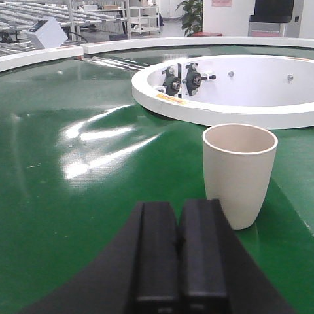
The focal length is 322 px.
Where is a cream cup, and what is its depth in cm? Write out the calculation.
Pixel: (240, 173)
Endpoints: (204, 168), (269, 183)
Apparent span = √((269 - 204)² + (183 - 168)²) = 67 px
Actual span ≈ 6.9 cm
Distance = focal length · actual span / apparent span = 322 · 6.9 / 67 = 33.2 cm
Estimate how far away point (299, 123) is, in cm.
59.9
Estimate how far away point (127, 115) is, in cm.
68.3
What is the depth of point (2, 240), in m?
0.342
